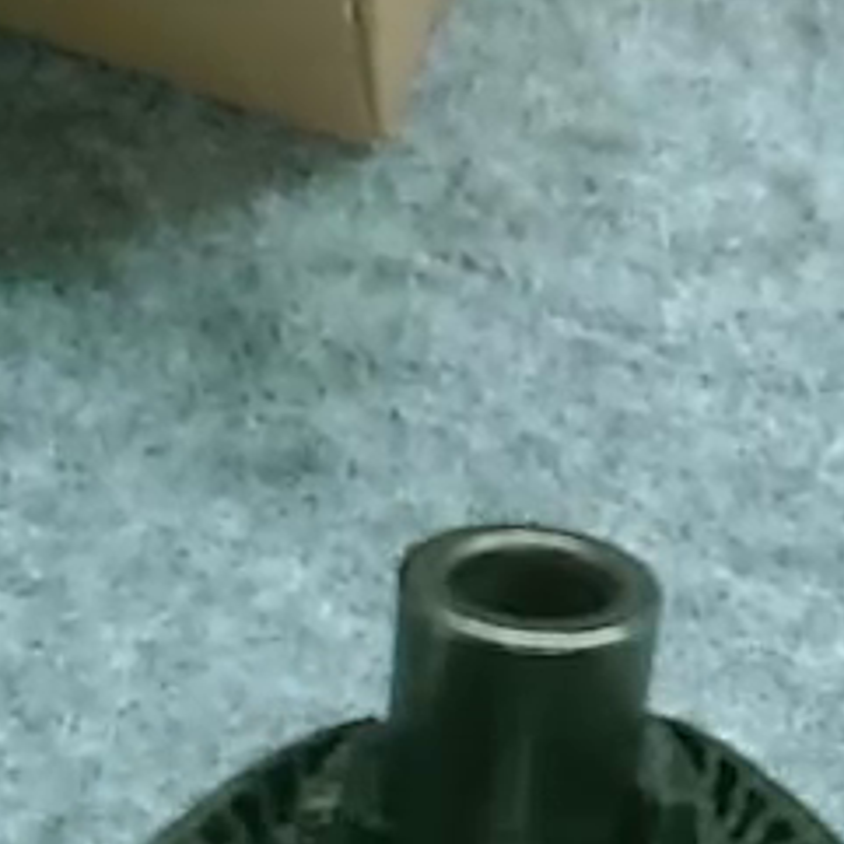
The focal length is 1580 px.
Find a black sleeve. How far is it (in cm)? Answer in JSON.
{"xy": [516, 796], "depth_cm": 10.8}
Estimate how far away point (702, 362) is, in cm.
18.4
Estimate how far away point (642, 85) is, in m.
0.192
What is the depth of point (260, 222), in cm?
18.5
